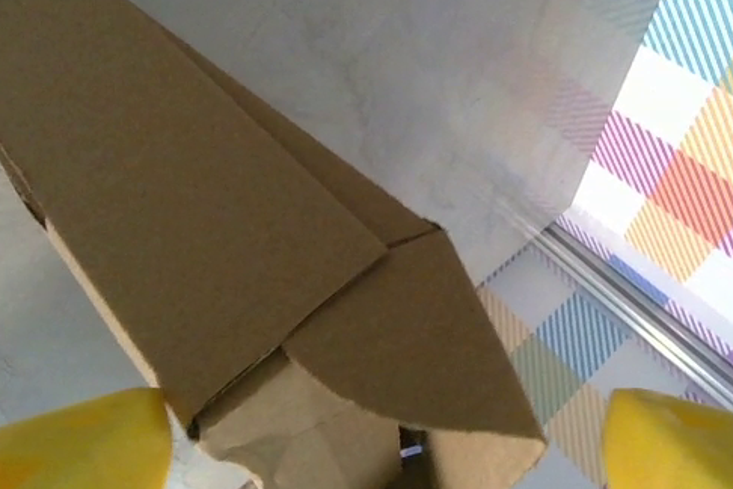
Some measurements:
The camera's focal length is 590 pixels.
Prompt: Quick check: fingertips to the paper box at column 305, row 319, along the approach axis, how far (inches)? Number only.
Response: 0.3

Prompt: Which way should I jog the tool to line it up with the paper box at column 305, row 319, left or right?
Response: left

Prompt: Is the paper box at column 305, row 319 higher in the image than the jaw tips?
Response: yes

